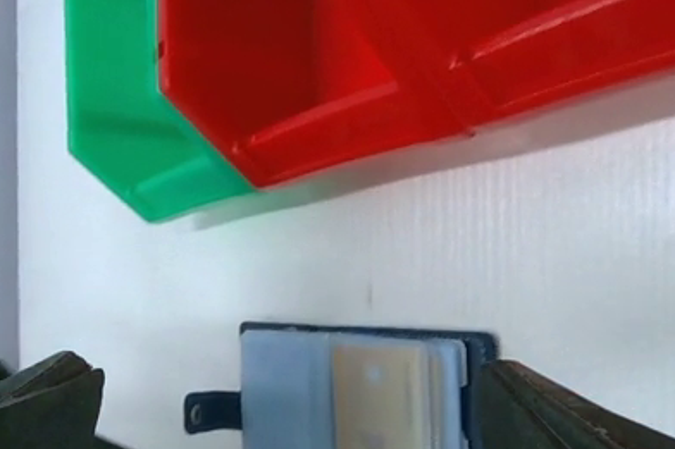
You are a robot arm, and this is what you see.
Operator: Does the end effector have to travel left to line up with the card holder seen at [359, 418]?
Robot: Nope
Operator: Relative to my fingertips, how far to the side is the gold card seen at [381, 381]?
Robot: Right by 3.7 cm
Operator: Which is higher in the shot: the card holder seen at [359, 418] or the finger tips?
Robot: The finger tips
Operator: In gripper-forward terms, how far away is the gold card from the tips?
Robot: Roughly 6.4 cm
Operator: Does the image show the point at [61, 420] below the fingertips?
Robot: Yep
